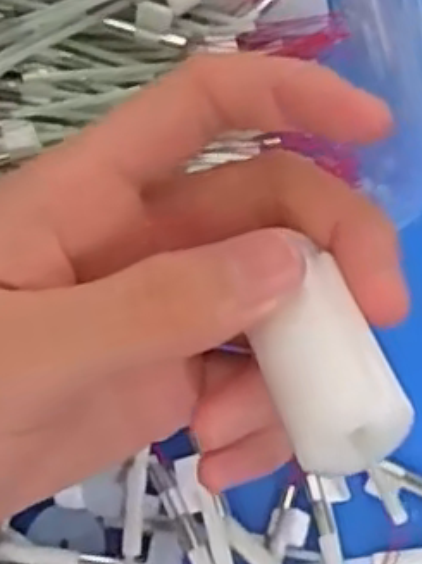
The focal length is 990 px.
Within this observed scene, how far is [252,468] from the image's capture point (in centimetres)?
20.1

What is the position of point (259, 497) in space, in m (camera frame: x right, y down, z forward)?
(0.013, 0.058, 0.267)

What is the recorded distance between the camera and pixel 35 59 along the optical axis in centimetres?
26.5

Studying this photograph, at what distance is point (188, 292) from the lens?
0.180 metres

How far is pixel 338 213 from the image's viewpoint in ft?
0.650

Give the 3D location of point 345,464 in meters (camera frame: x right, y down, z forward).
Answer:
(0.023, 0.032, 0.173)

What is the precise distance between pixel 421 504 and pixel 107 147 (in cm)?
13.5

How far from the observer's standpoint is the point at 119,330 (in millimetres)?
179

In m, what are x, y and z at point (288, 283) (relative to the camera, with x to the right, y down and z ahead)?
(0.014, 0.000, 0.180)

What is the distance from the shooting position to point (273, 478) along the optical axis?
26.8 centimetres

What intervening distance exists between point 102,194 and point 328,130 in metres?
0.046

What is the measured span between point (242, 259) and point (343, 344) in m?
0.024

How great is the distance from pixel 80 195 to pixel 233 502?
4.32 inches

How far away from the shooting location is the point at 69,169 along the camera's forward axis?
193mm

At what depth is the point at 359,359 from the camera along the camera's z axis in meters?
0.173

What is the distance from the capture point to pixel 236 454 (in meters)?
0.198

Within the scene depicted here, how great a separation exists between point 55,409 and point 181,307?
0.096ft

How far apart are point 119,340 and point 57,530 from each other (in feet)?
0.363
